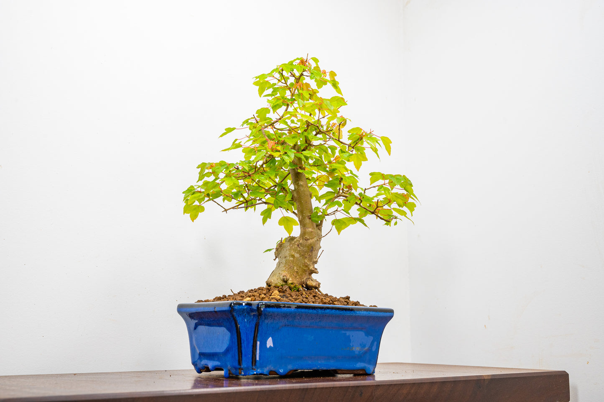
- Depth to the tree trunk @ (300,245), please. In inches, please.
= 33.4
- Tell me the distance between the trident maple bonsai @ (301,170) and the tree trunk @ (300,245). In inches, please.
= 3.7
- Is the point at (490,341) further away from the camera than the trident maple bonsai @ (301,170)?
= Yes
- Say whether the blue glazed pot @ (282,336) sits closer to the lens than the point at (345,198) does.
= Yes
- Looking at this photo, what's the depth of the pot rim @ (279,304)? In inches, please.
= 28.5
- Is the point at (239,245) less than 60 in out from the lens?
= Yes
